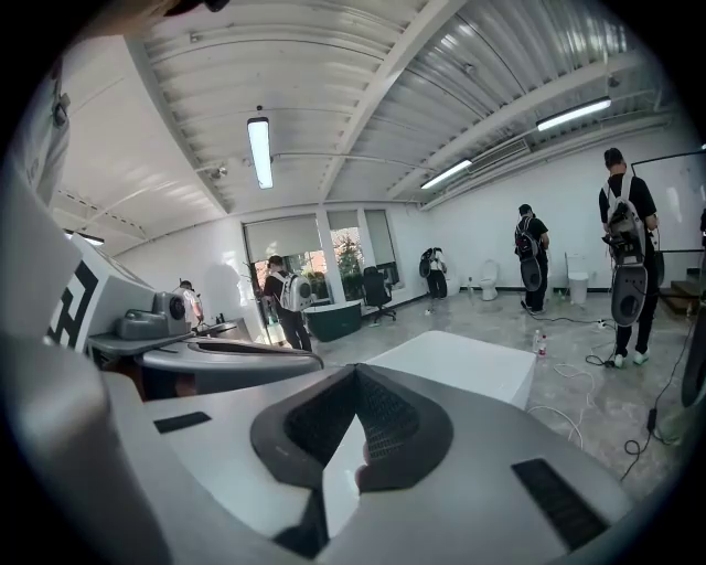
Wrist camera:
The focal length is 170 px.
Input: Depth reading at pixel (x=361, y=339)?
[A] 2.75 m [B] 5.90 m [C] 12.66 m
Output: [A] 2.75 m
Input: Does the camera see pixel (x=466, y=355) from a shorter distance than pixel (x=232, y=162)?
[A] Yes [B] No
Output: [A] Yes
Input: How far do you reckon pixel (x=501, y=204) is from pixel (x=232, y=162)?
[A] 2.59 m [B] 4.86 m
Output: [B] 4.86 m
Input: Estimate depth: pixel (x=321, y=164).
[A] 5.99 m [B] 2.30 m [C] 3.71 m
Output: [B] 2.30 m
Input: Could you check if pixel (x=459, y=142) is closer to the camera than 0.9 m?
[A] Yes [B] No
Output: [B] No
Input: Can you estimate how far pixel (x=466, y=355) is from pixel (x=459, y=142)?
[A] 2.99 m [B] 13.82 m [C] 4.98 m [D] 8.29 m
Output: [A] 2.99 m
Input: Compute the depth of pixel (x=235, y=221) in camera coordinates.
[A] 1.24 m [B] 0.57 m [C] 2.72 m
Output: [C] 2.72 m
